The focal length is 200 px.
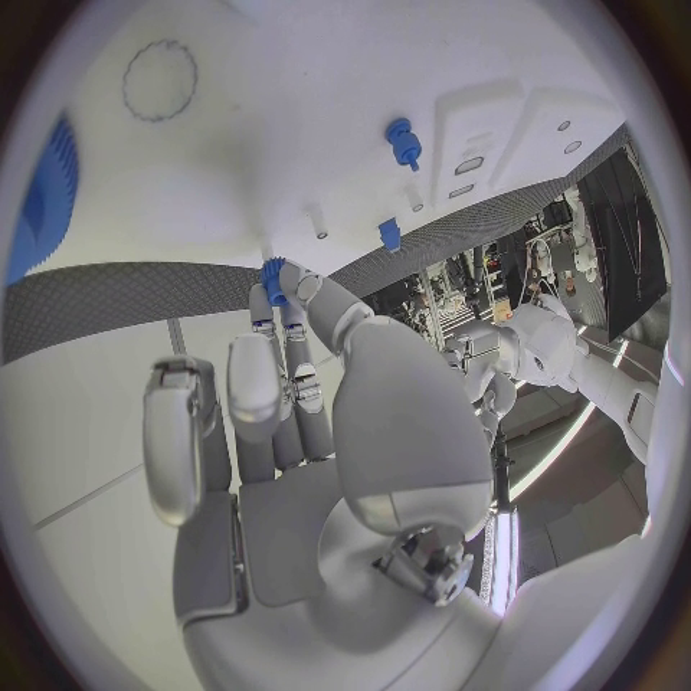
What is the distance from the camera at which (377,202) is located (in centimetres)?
14.0

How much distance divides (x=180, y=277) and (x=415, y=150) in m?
0.175

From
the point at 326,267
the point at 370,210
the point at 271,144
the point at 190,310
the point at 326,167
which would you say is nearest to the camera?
the point at 271,144

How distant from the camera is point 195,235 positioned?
9.1 centimetres

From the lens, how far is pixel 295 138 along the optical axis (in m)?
0.066

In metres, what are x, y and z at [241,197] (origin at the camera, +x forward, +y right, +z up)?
(0.085, -0.052, 0.064)

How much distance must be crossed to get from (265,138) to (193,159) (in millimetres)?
31

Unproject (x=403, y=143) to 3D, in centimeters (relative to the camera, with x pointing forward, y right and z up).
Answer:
(7.2, 3.2, 8.0)

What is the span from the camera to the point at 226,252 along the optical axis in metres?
0.124

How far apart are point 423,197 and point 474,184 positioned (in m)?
0.049

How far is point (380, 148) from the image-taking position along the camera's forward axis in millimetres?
86

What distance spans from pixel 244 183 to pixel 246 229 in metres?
0.038

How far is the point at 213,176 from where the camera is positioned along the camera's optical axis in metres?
0.064

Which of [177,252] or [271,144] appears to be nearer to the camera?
[271,144]

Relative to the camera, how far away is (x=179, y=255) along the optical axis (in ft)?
0.318

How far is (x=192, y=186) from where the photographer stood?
0.202 feet

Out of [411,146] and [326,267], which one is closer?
[411,146]

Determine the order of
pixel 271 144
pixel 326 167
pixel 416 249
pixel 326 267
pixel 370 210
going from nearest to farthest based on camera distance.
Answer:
pixel 271 144, pixel 326 167, pixel 370 210, pixel 326 267, pixel 416 249

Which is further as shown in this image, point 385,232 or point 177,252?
point 385,232

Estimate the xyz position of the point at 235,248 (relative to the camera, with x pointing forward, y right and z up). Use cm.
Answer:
(12.5, -7.6, 5.8)

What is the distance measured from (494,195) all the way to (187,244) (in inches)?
11.65

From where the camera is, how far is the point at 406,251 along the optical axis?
31.4cm
